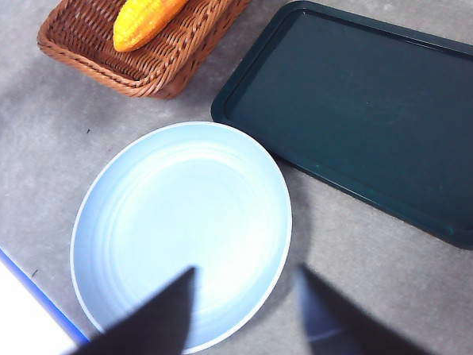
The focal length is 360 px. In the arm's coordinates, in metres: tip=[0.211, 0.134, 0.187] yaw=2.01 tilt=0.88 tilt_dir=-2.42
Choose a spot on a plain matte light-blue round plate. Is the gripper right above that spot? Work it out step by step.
Plain matte light-blue round plate: at (180, 230)
Where the gripper would land: (315, 325)
Gap right in the image ≈ -0.112 m
Gap up in the image ≈ 0.081 m
Image right, in the arm's axes = (cos(yaw), sin(yaw)) = (cos(2.01), sin(2.01)) = (-0.425, 0.905)
Image up, in the arm's axes = (-sin(yaw), cos(yaw)) = (-0.905, -0.425)
Move = gap right × image right + gap up × image up = -0.112 × (-0.425, 0.905) + 0.081 × (-0.905, -0.425) = (-0.026, -0.136) m
Target = tip + move = (0.211, 0.134) + (-0.026, -0.136) = (0.185, -0.002) m
Length of the move = √((-0.026)² + (-0.136)²) = 0.138 m
Lined up (within 0.02 m)? 0.138 ≥ 0.02, so no
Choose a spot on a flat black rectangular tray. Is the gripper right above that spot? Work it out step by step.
Flat black rectangular tray: at (367, 111)
Where the gripper would land: (315, 325)
Gap right in the image ≈ 0.058 m
Gap up in the image ≈ 0.169 m
Image right, in the arm's axes = (cos(yaw), sin(yaw)) = (cos(2.01), sin(2.01)) = (-0.425, 0.905)
Image up, in the arm's axes = (-sin(yaw), cos(yaw)) = (-0.905, -0.425)
Move = gap right × image right + gap up × image up = 0.058 × (-0.425, 0.905) + 0.169 × (-0.905, -0.425) = (-0.178, -0.019) m
Target = tip + move = (0.211, 0.134) + (-0.178, -0.019) = (0.033, 0.115) m
Length of the move = √((-0.178)² + (-0.019)²) = 0.179 m
Lined up (within 0.02 m)? 0.179 ≥ 0.02, so no
